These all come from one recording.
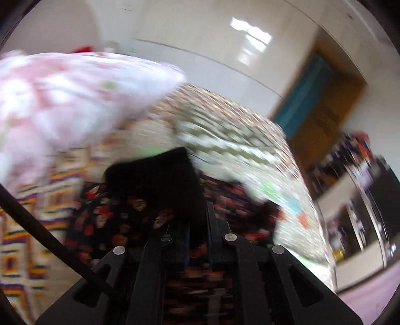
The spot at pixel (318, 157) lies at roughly 204.8 centimetres from the camera.
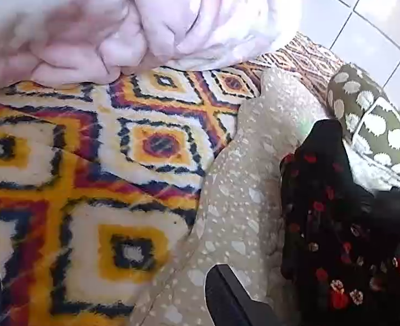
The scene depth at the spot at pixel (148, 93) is 36.9 centimetres.
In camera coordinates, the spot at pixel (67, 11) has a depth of 22.8 centimetres.
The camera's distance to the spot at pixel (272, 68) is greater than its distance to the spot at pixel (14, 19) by 41.2 centimetres.
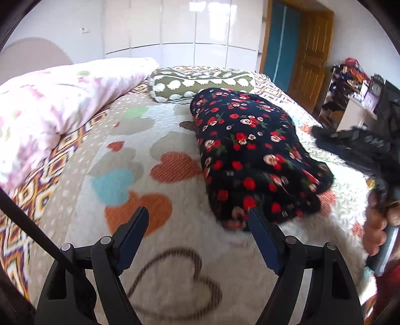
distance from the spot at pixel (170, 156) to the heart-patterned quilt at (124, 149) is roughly 11.6 centimetres
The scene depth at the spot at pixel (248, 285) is 14.9 centimetres.
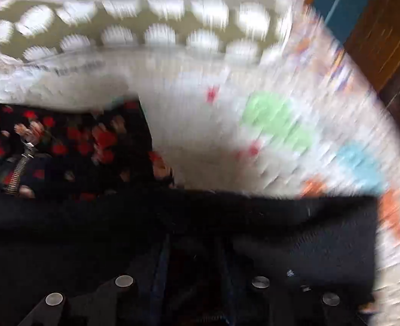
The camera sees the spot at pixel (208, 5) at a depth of 24.1 centimetres.
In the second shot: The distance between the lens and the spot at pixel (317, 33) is 196.6 centimetres.
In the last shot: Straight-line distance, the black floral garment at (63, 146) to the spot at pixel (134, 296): 14.2 centimetres.
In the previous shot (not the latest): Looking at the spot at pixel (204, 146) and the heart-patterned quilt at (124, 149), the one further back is the heart-patterned quilt at (124, 149).
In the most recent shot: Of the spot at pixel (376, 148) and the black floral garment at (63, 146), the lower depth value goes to the black floral garment at (63, 146).
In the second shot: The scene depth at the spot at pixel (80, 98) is 30.0 centimetres.
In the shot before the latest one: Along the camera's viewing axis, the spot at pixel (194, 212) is 23.1 centimetres out.
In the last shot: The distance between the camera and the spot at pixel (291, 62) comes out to 40.1 centimetres.
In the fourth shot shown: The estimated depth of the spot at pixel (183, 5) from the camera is 23.5 centimetres.
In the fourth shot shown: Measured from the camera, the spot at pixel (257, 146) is 23.4 centimetres away.
